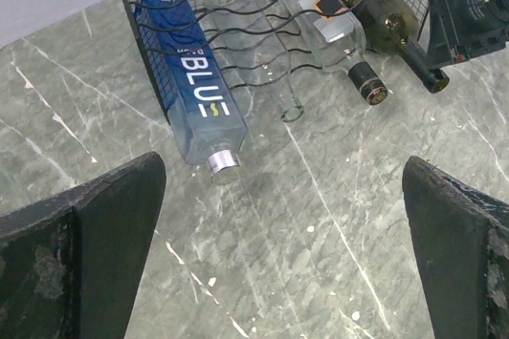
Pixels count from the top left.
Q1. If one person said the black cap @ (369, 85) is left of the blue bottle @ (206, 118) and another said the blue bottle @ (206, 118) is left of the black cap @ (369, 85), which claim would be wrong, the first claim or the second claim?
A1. the first claim

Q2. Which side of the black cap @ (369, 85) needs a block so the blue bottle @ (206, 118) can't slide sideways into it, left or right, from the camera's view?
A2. left

